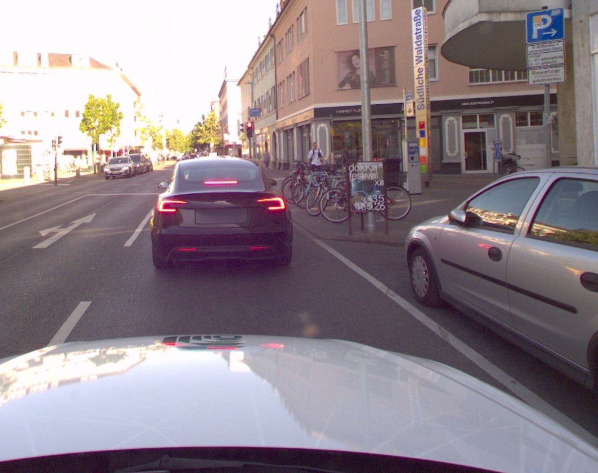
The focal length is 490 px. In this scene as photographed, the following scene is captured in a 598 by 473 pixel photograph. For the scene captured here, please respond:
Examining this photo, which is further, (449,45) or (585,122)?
(449,45)

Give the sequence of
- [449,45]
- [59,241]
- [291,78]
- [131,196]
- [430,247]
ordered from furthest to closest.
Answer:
[291,78] → [131,196] → [449,45] → [59,241] → [430,247]

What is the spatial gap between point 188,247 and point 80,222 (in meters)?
6.07

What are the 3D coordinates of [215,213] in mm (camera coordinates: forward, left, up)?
(5789, 1022, 262)

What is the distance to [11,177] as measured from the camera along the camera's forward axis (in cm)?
3276

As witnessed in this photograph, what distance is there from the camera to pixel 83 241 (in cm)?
827

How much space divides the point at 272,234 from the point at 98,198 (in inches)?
491

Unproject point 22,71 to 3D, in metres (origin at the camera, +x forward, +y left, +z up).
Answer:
(68.58, 44.29, 25.55)

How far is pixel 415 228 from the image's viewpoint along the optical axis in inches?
213

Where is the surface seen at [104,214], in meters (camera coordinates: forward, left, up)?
(11.86, 5.00, 0.48)

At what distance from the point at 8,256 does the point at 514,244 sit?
666cm

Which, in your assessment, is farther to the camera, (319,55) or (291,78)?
(291,78)

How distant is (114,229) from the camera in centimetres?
951

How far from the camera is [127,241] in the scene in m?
8.28

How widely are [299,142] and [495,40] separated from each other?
21959mm

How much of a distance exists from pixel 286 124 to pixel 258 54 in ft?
46.5

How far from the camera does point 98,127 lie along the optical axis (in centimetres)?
4115

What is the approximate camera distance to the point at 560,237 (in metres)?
3.43

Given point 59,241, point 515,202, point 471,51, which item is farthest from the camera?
point 471,51

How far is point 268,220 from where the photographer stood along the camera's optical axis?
5815 millimetres

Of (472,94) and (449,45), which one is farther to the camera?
(472,94)

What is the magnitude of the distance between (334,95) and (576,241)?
25.0 metres

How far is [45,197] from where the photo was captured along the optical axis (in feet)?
59.6
